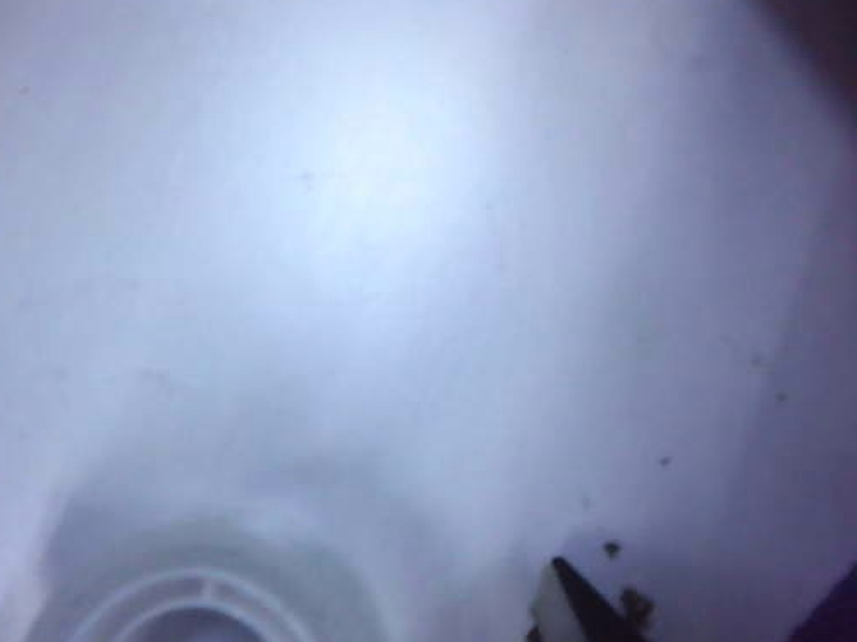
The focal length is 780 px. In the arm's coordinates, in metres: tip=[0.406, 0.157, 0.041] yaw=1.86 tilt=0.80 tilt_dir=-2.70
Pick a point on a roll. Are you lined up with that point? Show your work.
Roll: at (208, 622)
Going straight down, the gripper lands at: (263, 568)
Gap right in the picture ~ -0.007 m
Gap up in the picture ~ -0.007 m
Picture right, in the arm's axes = (cos(yaw), sin(yaw)) = (cos(1.86), sin(1.86)) = (-0.285, 0.958)
Picture up, in the arm's axes = (-sin(yaw), cos(yaw)) = (-0.958, -0.285)
Move = gap right * picture right + gap up * picture up = -0.007 * (-0.285, 0.958) + (-0.007) * (-0.958, -0.285) = (0.009, -0.005) m
Goal = tip + move = (0.406, 0.157) + (0.009, -0.005) = (0.415, 0.152) m
Distance to move = sqrt(0.009**2 + (-0.005)**2) = 0.010 m
Lined up (within 0.02 m)? 0.010 < 0.02, so yes
